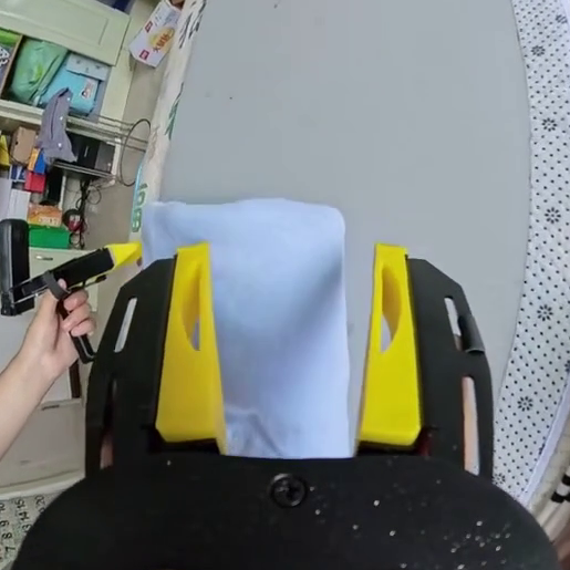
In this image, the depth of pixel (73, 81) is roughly 81.6 inches.
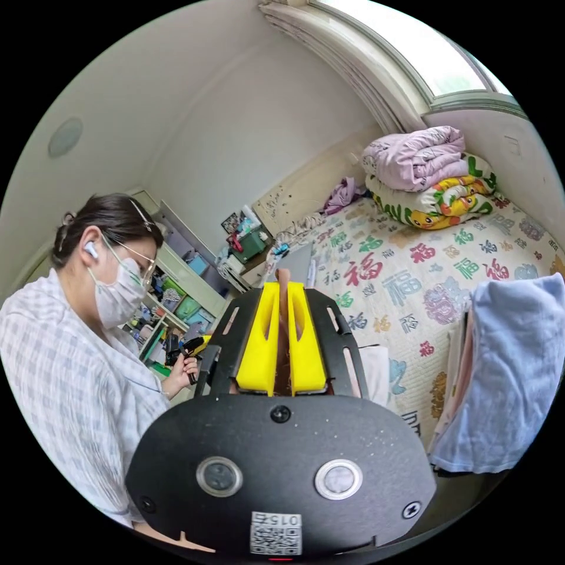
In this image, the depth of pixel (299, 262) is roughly 75.4 inches.
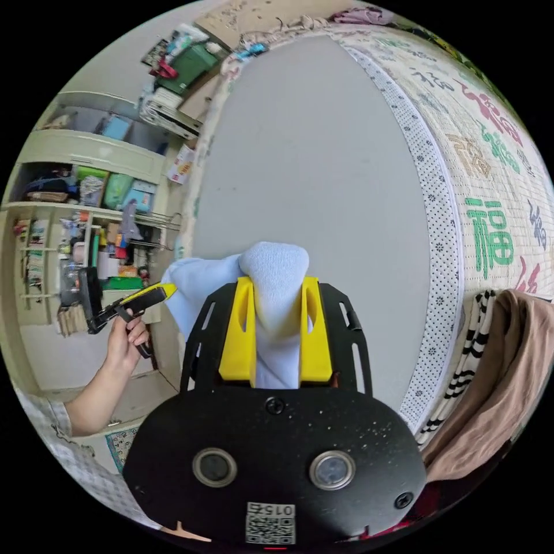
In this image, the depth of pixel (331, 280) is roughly 10.1 inches.
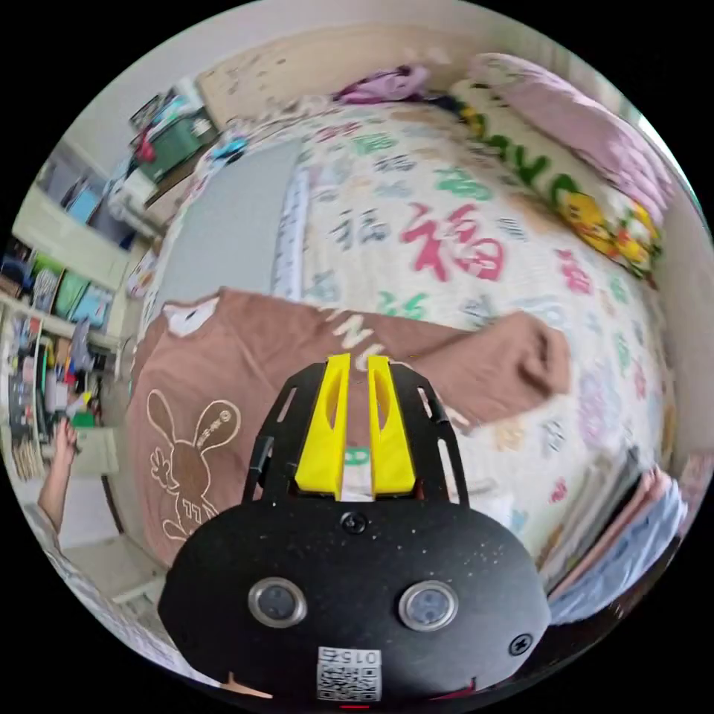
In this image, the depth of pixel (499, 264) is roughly 16.8 inches.
